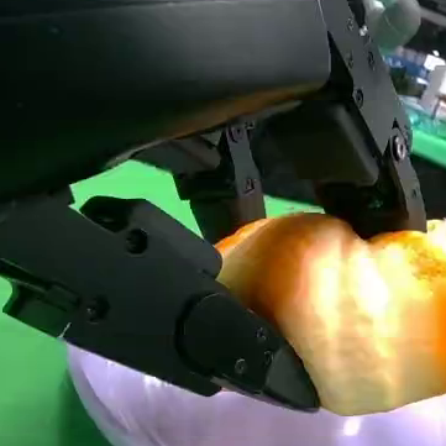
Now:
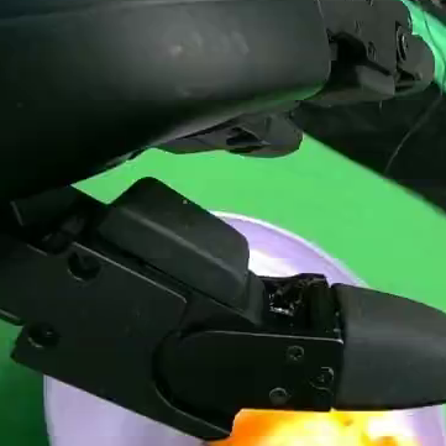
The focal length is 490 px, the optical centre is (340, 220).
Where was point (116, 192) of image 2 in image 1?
hidden
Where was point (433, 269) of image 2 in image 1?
hidden
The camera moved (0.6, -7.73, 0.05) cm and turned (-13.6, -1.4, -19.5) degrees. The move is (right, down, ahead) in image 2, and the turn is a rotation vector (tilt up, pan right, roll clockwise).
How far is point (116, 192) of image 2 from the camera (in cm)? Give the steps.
In image 1: hidden, so can't triangulate
Depth by eye ~ 26.9 cm
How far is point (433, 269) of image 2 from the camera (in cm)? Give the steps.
In image 1: hidden, so can't triangulate
Depth by eye ~ 43.3 cm
